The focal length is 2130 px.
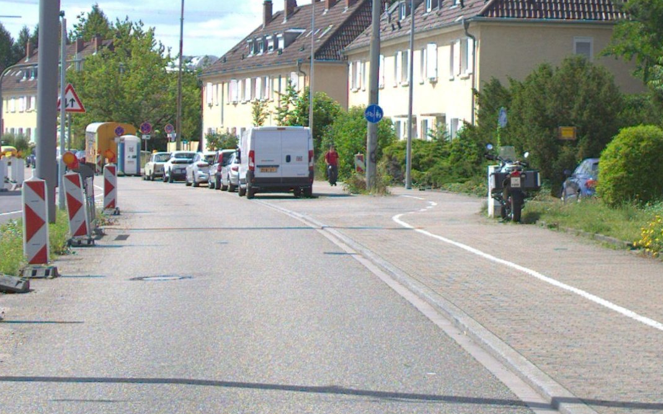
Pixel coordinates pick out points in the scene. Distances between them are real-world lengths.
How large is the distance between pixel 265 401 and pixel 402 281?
11331 millimetres

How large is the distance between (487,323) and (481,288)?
4151 mm

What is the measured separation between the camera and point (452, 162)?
241ft

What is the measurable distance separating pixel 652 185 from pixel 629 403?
3020 cm

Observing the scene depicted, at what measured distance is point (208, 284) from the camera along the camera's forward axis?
22978 millimetres

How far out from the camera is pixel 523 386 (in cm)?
1370

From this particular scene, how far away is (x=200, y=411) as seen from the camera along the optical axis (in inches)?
476

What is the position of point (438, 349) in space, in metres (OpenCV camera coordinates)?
(0.81, 1.08, 16.17)

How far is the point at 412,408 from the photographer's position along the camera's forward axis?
12.5 meters

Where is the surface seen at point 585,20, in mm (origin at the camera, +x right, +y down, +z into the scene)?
(9214, -6694, 76941)

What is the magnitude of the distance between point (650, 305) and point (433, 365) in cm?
587

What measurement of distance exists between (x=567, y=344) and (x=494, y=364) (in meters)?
1.34

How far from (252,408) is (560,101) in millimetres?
55232

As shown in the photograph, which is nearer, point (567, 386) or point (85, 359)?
point (567, 386)

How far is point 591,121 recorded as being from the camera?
66066mm

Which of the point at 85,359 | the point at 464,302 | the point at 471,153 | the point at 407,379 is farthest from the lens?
the point at 471,153

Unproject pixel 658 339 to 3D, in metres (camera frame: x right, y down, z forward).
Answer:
(2.59, 1.04, 16.80)

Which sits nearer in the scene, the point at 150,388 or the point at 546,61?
the point at 150,388

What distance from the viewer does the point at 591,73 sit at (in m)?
66.3

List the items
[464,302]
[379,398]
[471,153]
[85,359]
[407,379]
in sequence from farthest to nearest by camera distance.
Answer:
1. [471,153]
2. [464,302]
3. [85,359]
4. [407,379]
5. [379,398]

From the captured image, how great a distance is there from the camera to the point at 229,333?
56.2 feet

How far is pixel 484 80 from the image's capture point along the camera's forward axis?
7869cm

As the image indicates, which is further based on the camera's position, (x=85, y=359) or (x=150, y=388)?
(x=85, y=359)
